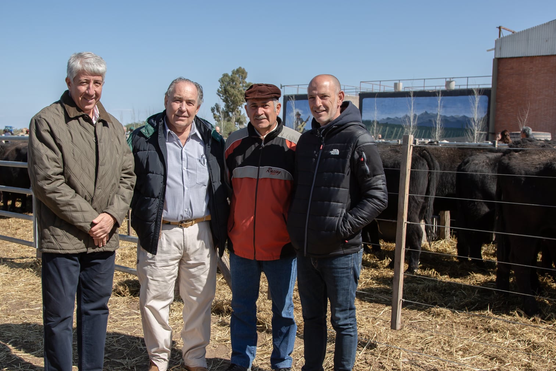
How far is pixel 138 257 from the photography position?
11.6 feet

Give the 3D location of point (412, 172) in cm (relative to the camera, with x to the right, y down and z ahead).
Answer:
(212, -20, 779)

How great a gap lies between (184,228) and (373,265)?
4654 millimetres

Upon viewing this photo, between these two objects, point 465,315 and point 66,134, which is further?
point 465,315

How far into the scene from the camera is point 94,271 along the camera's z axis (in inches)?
125

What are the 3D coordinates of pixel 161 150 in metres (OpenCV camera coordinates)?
(-0.80, -0.24, 3.38)

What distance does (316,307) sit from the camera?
318cm

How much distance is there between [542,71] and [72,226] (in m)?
34.5

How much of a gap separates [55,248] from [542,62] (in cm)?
3475

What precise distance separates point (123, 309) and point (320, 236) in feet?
9.94

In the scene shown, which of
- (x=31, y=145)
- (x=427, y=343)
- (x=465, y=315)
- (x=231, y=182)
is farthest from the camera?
(x=465, y=315)

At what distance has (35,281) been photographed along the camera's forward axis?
595 centimetres

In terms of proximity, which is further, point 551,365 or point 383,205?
point 551,365

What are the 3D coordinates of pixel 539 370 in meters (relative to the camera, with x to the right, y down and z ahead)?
(2.04, 1.45, 3.85)

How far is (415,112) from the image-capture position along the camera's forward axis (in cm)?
3627

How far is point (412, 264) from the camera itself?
704cm

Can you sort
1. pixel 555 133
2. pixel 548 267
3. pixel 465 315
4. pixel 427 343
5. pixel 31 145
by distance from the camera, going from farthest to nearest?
pixel 555 133
pixel 548 267
pixel 465 315
pixel 427 343
pixel 31 145

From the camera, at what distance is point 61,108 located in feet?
10.1

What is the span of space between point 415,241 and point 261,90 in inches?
189

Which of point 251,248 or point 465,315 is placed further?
point 465,315

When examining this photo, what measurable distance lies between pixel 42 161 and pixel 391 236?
6367 millimetres

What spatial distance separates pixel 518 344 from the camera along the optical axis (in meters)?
4.41

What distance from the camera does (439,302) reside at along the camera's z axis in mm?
5706
